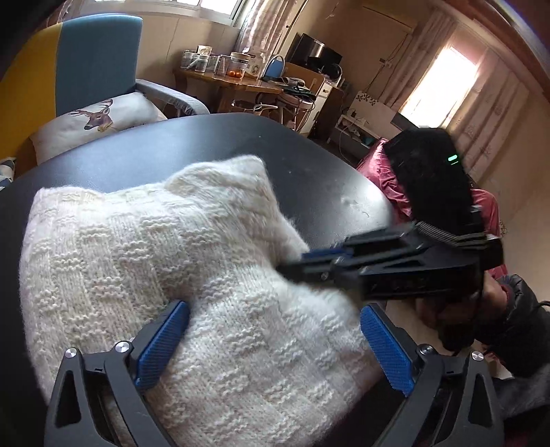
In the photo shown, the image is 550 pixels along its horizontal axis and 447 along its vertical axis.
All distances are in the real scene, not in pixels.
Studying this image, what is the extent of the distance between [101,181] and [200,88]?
1.29 metres

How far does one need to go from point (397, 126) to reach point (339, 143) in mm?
805

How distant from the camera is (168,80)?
0.88 m

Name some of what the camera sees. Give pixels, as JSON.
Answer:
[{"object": "cluttered wooden table", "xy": [233, 79]}, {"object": "folded cream knit sweater", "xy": [171, 258]}, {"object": "armchair", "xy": [99, 58]}, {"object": "deer cushion", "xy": [96, 120]}]

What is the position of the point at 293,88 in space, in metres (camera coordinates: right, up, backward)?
(0.147, 1.205, -1.355)

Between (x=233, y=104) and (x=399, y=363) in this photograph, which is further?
(x=233, y=104)

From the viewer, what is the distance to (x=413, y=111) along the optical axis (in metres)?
1.81

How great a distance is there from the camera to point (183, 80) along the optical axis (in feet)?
3.06

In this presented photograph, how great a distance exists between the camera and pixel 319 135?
234.8cm

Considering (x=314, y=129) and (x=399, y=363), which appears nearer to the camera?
(x=399, y=363)

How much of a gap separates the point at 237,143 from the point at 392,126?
2.52 metres

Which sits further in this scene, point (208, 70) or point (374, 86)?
point (374, 86)

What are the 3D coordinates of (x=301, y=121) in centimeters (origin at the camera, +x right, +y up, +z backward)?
(25.4, 116.1, -181.1)

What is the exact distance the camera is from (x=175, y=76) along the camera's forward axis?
0.88 metres

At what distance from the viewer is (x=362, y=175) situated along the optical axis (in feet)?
1.83

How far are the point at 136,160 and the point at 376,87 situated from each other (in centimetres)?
286.9

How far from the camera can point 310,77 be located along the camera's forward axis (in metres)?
1.54

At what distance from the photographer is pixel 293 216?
313mm
